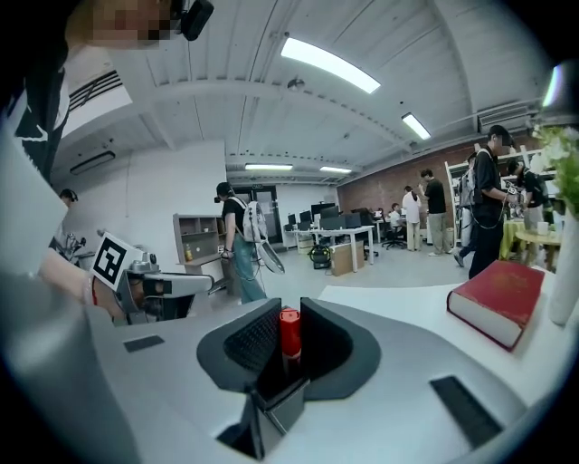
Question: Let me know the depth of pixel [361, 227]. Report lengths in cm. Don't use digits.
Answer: Two hundred forty-three centimetres.

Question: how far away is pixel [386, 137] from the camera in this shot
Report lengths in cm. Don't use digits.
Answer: Two hundred thirty-six centimetres.

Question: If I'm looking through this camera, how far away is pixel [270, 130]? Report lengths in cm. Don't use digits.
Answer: Two hundred thirty-two centimetres.

